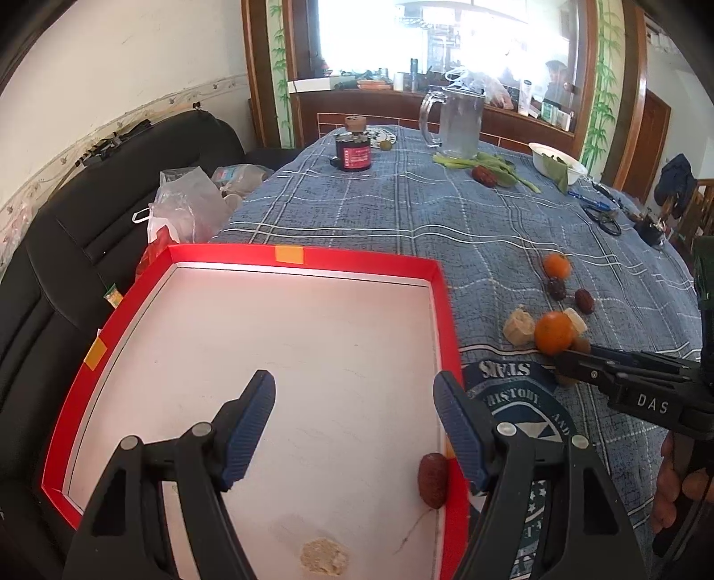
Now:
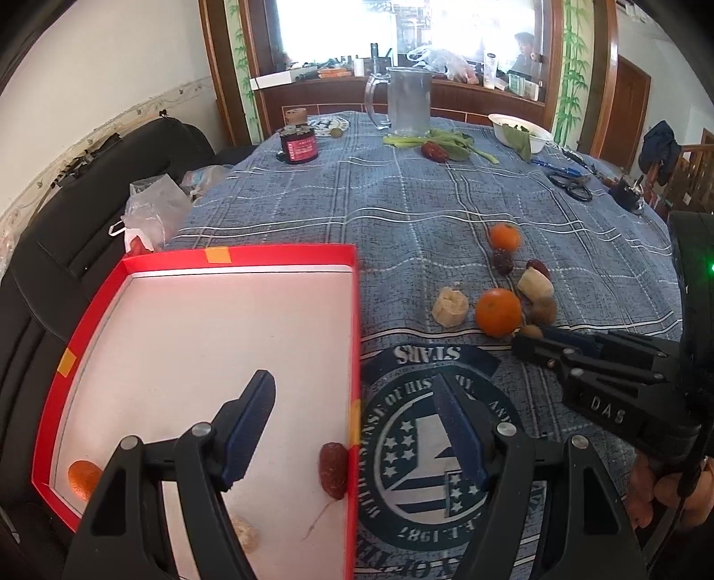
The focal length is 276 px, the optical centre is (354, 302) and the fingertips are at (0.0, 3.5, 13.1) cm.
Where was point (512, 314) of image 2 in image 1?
[566, 335]
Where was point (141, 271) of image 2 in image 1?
[189, 261]
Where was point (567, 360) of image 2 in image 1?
[611, 369]
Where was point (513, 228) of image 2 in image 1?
[564, 258]
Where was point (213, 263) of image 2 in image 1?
[281, 261]
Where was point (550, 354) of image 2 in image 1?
[594, 366]
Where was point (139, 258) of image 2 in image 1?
[188, 247]
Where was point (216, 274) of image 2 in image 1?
[282, 274]
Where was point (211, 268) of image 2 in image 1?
[277, 267]
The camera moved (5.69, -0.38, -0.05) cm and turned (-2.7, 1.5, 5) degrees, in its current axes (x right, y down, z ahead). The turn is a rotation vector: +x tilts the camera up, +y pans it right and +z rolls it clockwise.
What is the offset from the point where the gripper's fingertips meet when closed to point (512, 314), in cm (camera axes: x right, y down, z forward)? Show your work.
Match in image 1: (566, 335)
Lens distortion: too large to triangulate
Depth ≈ 16.5 cm
Right of the camera ≈ 10.7 cm
Down from the camera ≈ 0.9 cm
From the fingertips = (right, down, depth) − fingertips = (10.7, 0.9, 16.5) − (0.0, 3.5, 13.1) = (10.7, -2.6, 3.4) cm
Between the fingers? no
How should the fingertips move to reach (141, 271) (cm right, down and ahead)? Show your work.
Match in image 1: (189, 261)
Lens distortion: too large to triangulate
Depth ≈ 23.1 cm
Right of the camera ≈ -23.1 cm
Down from the camera ≈ -3.4 cm
From the fingertips = (right, down, depth) − fingertips = (-23.1, -3.4, 23.1) − (0.0, 3.5, 13.1) = (-23.1, -6.9, 10.0) cm
Between the fingers? no
